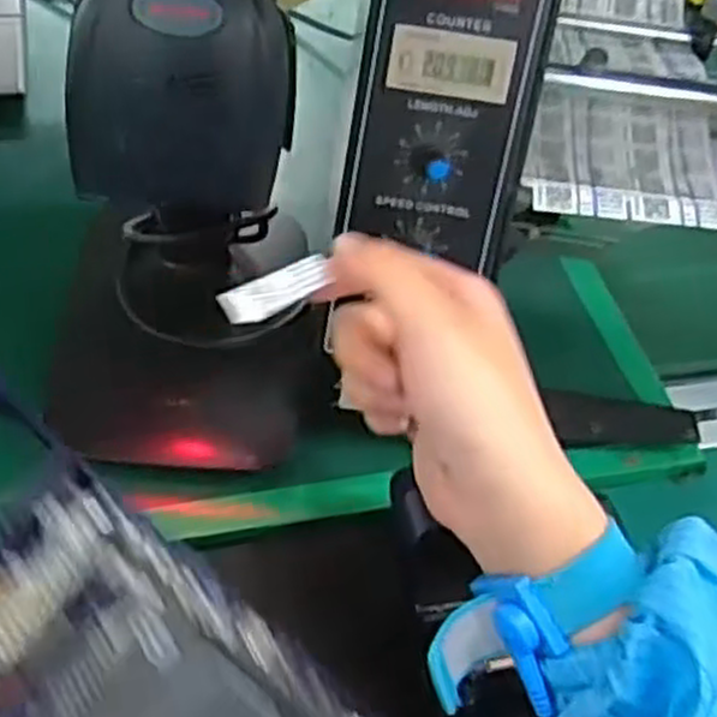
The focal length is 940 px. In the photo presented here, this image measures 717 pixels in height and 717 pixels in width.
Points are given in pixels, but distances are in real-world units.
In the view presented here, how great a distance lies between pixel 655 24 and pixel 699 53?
2.8 cm

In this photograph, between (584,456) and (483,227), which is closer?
(483,227)

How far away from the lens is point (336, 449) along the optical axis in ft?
1.434

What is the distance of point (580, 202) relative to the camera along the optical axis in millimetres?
390

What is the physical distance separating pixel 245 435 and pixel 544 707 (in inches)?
7.55

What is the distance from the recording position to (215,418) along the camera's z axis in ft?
1.495

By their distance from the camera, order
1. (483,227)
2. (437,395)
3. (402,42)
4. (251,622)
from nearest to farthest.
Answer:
(251,622) < (437,395) < (402,42) < (483,227)

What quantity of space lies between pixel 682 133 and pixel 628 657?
0.232 metres

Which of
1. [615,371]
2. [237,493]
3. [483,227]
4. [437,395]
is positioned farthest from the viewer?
[615,371]

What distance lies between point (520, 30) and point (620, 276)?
1.251 ft

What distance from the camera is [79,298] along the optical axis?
0.480 metres

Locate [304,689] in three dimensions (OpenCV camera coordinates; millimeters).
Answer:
(-15, 89, 262)

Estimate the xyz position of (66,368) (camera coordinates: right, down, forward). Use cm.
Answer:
(-14.7, 0.4, 46.8)

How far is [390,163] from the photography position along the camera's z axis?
381 mm

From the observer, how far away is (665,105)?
0.415 meters

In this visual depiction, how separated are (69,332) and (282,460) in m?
0.132

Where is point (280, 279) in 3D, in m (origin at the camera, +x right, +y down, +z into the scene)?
(-0.027, -0.028, 0.327)

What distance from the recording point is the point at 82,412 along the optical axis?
1.496ft

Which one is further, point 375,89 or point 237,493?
point 237,493

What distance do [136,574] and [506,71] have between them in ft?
0.753

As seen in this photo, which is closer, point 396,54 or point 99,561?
point 99,561

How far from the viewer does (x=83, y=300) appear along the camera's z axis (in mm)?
478

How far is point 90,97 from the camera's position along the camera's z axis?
27.4cm
